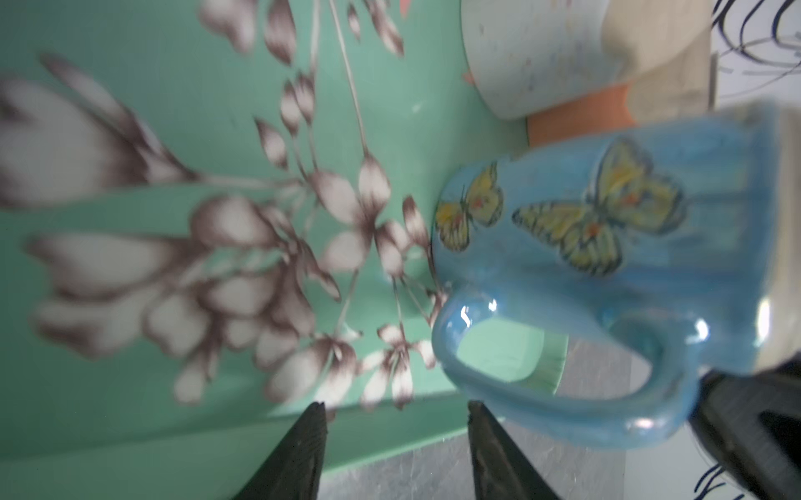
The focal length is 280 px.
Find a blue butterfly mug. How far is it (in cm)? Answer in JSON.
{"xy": [630, 236], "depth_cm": 8.9}
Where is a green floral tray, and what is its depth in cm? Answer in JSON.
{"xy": [221, 285], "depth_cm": 8.5}
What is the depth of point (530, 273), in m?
0.111
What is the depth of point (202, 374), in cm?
8.3
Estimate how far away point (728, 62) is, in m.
0.372
